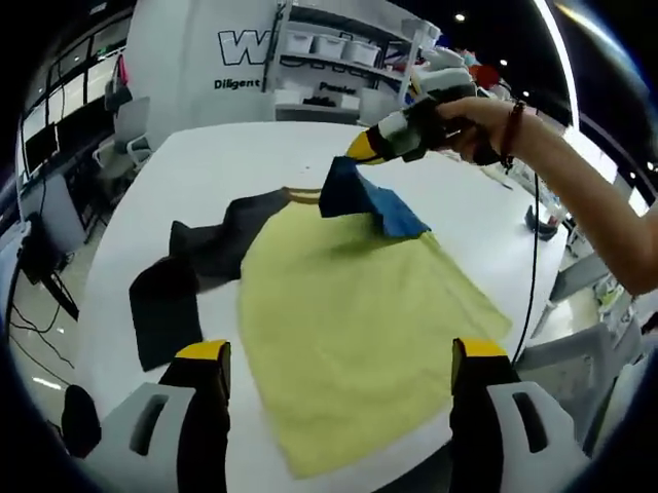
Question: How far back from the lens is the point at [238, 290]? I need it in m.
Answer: 0.243 m

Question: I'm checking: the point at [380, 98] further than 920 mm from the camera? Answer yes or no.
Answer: Yes

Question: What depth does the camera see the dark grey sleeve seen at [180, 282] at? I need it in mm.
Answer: 219 mm

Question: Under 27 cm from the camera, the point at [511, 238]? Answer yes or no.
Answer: No

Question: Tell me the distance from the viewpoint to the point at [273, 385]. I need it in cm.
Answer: 17.1 cm

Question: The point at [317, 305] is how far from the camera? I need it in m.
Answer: 0.247 m

